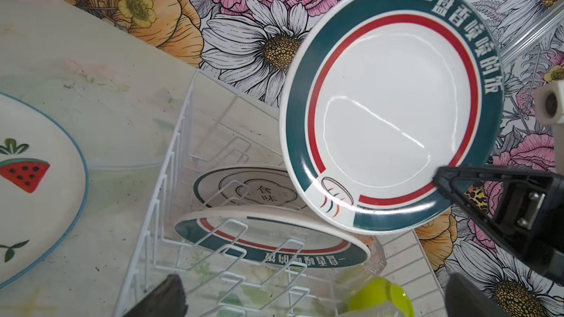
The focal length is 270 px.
the way the plate located at (393, 93) has to move sideways to be horizontally centred in the shot: left.
The photo shows the plate located at (393, 93), relative to the dish rack located at (259, 307), on the right.
Along the camera's depth axis, the dish rack located at (259, 307) relative to the plate located at (393, 93) is farther.
